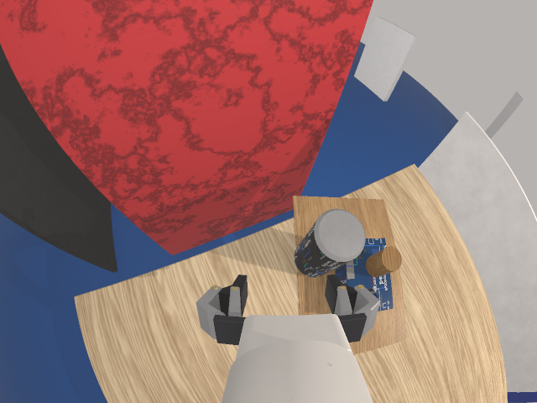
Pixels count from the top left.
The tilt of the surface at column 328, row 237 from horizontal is 0°.
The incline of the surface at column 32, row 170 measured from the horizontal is 90°.
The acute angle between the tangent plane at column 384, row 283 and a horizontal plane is 0°.
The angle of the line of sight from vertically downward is 29°.
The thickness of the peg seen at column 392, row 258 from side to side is 37mm.
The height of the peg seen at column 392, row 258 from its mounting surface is 46mm.
